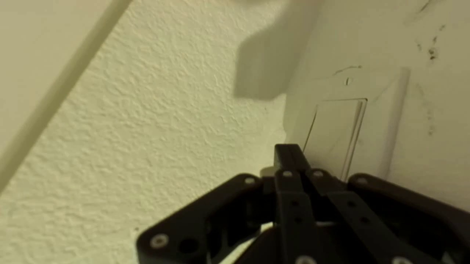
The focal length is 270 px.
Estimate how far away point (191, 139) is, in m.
0.179
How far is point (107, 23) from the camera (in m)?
0.140
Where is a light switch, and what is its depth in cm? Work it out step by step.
Location: (332, 138)
Endpoints: (311, 127), (356, 139)
Span in pixels = √((356 − 311)² + (139 − 127)²) = 47 px
Real span ≈ 3.3 cm
Depth = focal length × real span / span in pixels = 270 × 3.3 / 47 = 19.0 cm
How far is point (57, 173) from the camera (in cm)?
13.1
